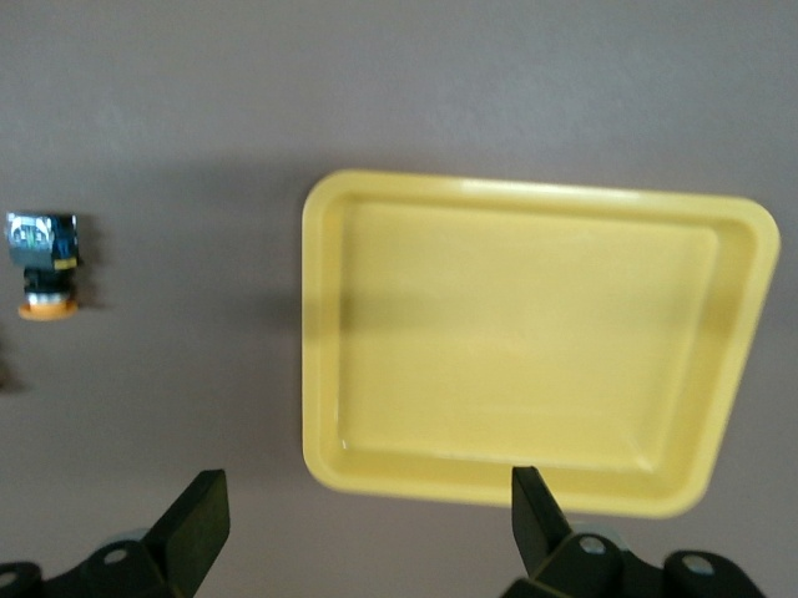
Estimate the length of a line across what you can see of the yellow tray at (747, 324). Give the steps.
True size ≈ 33.1 cm
Opposite edges: (303, 330), (744, 361)
Size in the image = √((744 − 303)² + (361 − 330)²) = 442 px
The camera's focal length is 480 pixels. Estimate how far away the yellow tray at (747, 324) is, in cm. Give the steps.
Distance from the camera = focal length × true size ÷ size in the image = 480 × 33.1 ÷ 442 = 35.9 cm
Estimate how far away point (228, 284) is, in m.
0.39
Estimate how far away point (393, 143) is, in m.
0.35
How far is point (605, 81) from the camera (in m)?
0.33
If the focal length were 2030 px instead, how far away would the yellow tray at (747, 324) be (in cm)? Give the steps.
Distance from the camera = focal length × true size ÷ size in the image = 2030 × 33.1 ÷ 442 = 152.0 cm
